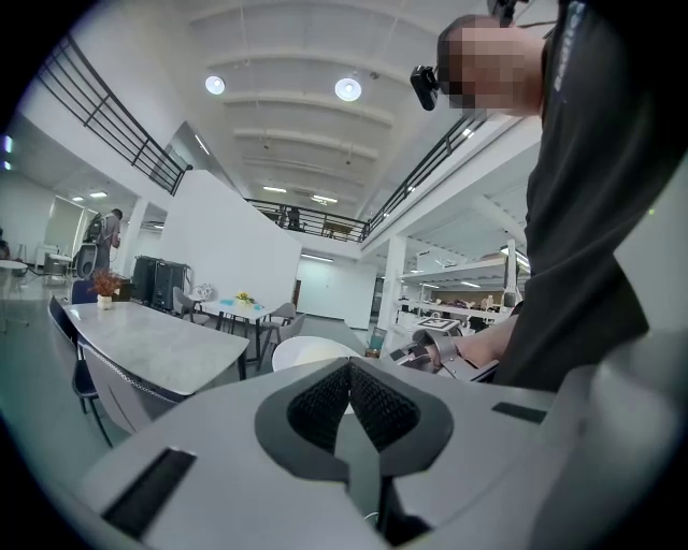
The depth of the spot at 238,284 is 3.121 meters.
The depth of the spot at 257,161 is 5.681 meters.
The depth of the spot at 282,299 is 3.341 meters.
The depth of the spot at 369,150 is 4.910 meters.
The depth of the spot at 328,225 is 5.306 meters.
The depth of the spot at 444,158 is 1.854 meters.
